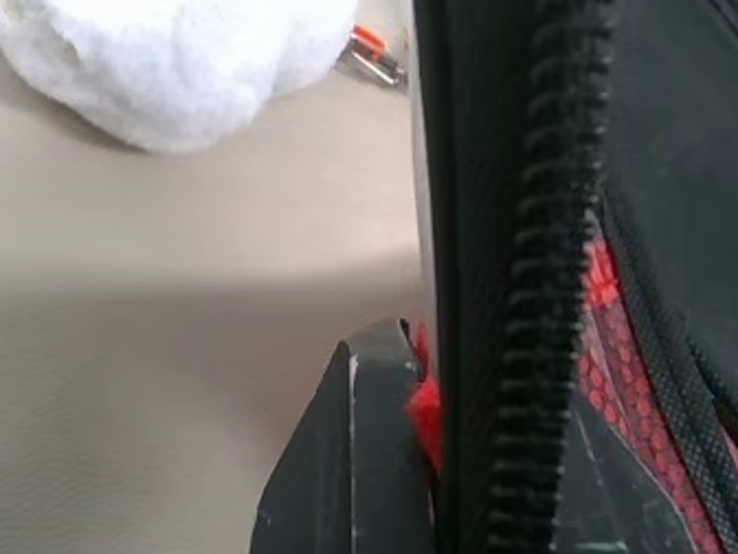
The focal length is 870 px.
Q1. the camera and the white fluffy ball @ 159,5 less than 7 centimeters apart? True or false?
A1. false

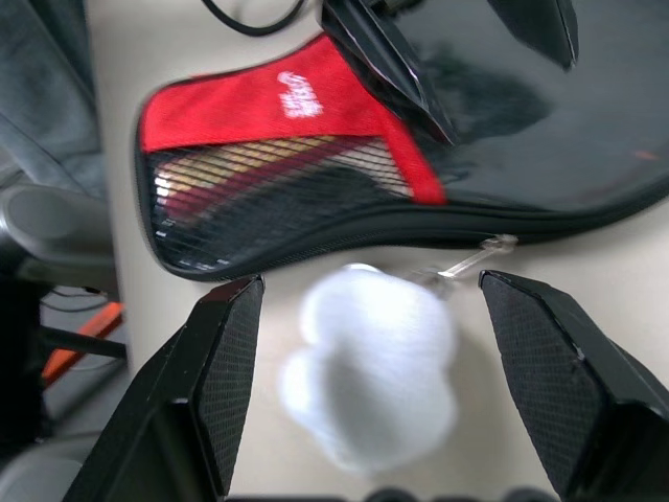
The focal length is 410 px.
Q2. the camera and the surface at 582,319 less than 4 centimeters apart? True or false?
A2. false

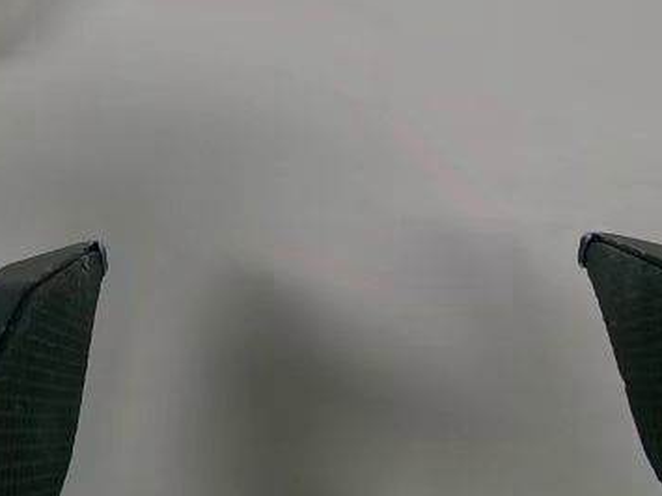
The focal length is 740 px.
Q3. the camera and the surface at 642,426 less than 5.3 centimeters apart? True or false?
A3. false

